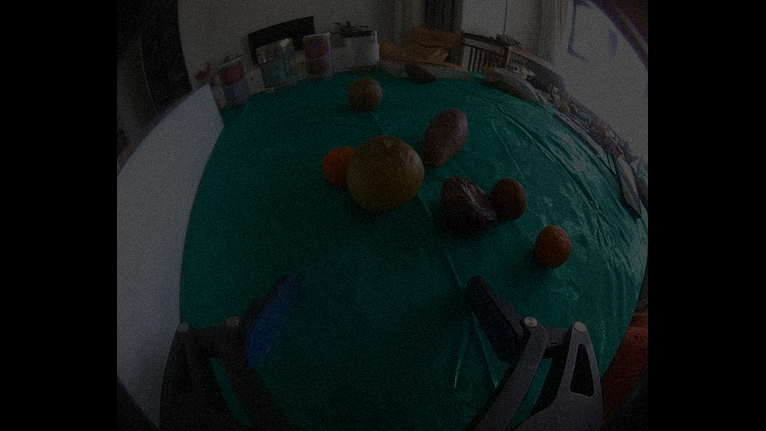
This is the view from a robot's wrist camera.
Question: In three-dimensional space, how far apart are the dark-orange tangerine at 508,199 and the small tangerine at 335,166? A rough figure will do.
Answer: Close to 129 mm.

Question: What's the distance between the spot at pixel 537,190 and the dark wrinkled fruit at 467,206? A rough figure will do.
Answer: The distance is about 116 mm.

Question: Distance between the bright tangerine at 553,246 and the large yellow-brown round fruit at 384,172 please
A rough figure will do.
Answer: 127 mm or so.

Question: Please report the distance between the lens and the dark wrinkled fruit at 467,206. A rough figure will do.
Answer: That's 118 mm.

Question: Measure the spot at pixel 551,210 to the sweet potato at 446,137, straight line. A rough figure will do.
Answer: It's about 125 mm.

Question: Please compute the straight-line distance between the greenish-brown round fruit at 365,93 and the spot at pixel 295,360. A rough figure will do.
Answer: Close to 281 mm.

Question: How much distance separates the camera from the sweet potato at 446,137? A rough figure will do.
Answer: Estimated at 158 mm.

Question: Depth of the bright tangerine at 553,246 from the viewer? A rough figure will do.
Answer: I'd estimate 103 mm.

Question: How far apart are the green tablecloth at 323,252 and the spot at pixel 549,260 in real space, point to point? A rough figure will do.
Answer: I get 158 mm.

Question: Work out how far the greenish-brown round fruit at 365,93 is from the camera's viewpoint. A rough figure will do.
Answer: Maybe 230 mm.

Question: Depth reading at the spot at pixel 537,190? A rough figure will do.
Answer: 161 mm.

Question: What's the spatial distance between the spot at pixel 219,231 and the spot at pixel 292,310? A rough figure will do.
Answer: Straight line: 103 mm.

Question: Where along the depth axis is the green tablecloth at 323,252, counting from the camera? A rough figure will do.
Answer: Close to 127 mm.

